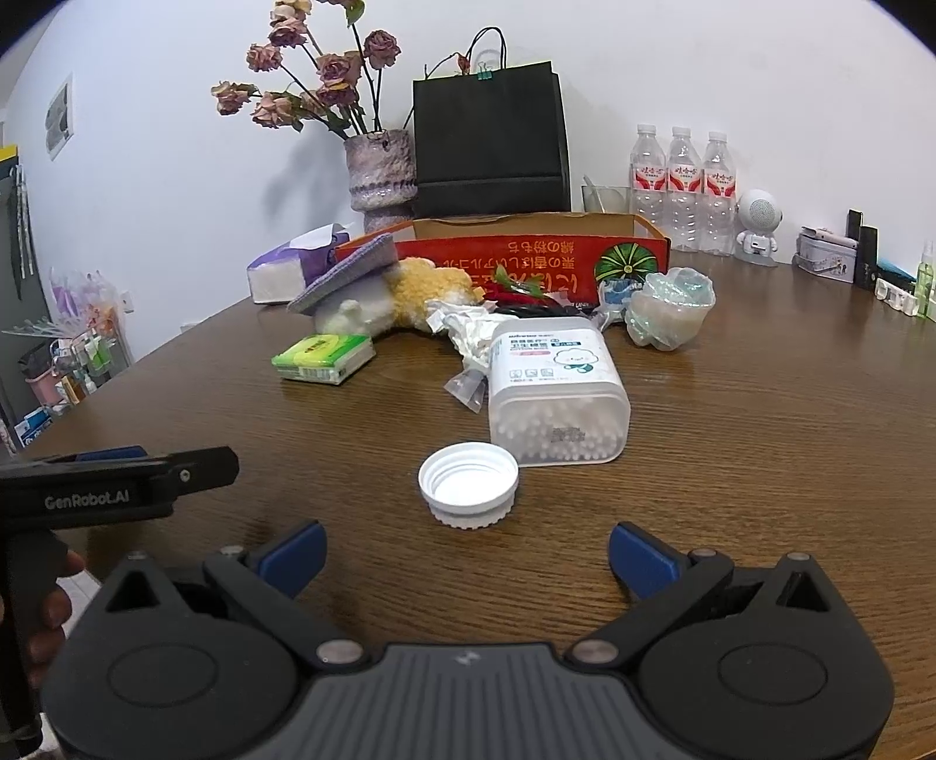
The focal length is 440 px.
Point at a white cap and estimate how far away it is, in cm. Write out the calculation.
Position in the image: (466, 481)
Edge pixels: (419, 485), (516, 485)
Apparent size = 516 - 419 = 97 px
True size ≈ 4.0 cm
Distance = focal length · true size / apparent size = 440 · 4.0 / 97 = 18.1 cm
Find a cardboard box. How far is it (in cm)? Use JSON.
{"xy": [563, 249], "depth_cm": 36.1}
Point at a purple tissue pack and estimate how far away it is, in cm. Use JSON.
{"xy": [293, 265], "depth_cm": 50.4}
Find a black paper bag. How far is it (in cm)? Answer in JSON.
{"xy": [492, 151], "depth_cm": 61.4}
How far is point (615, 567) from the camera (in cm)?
13.7
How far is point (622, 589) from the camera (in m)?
0.141
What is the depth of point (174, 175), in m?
0.925
